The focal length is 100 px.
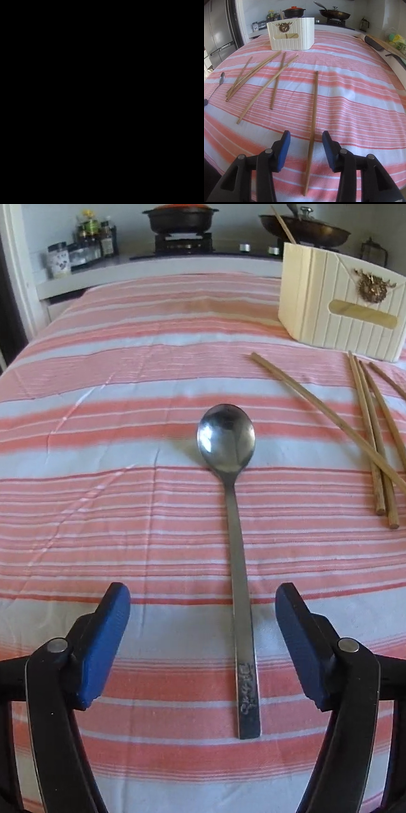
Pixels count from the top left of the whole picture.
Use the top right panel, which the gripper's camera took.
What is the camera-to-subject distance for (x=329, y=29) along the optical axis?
1.873ft

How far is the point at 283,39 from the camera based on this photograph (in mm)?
286

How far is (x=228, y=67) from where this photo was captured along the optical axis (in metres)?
0.30

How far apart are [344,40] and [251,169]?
0.59 meters

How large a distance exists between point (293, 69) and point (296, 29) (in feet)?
0.52

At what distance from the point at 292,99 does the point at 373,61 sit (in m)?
0.34

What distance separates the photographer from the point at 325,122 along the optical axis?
5.37 inches

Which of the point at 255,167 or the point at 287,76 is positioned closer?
the point at 255,167

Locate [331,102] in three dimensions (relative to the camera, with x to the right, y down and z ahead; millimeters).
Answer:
(46, 2, 160)

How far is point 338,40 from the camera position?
39.9cm

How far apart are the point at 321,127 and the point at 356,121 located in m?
0.06

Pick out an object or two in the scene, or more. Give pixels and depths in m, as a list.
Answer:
- single wooden chopstick (313, 108): 0.153 m
- cream ribbed utensil holder (291, 34): 0.265 m

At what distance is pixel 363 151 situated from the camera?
102mm

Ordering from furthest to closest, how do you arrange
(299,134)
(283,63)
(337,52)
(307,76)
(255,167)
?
(337,52) > (283,63) > (307,76) > (299,134) > (255,167)

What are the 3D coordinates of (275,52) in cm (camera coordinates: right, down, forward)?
(-10.8, -18.2, 31.0)

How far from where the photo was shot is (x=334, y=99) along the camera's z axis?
16.3 cm

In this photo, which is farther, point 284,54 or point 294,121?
point 284,54

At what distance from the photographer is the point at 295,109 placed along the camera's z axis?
15.4 cm
